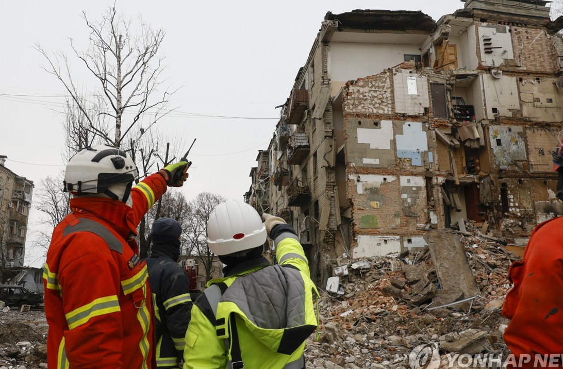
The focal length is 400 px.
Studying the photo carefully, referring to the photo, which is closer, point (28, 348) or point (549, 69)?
point (28, 348)

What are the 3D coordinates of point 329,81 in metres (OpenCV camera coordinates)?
(2.85, -6.13, 23.58)

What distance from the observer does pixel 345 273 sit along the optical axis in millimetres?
17082

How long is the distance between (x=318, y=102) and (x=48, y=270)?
22.9m

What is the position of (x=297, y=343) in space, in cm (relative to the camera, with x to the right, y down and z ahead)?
(8, 77, 192)

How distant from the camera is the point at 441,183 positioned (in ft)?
67.1

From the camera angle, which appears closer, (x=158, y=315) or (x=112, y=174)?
(x=112, y=174)

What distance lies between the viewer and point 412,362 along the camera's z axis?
20.7ft

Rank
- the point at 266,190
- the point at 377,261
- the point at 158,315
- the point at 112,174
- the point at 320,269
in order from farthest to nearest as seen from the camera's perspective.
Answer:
the point at 266,190 → the point at 320,269 → the point at 377,261 → the point at 158,315 → the point at 112,174

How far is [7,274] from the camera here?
32.3 meters

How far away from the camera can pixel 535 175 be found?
20885 mm

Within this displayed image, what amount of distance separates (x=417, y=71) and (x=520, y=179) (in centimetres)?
789

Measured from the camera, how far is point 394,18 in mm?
23659

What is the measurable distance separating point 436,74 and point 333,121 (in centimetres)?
619

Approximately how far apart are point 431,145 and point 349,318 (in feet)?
40.7

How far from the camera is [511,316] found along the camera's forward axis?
1.95 m

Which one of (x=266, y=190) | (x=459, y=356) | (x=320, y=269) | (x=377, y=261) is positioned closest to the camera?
(x=459, y=356)

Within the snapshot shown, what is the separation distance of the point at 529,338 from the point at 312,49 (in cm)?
2608

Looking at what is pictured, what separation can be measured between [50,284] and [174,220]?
5.55ft

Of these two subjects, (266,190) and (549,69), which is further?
(266,190)

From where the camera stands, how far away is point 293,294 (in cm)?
203

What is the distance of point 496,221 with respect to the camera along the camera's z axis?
65.7 ft

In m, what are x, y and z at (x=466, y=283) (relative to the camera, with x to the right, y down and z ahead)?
(5.45, 2.91, 11.61)
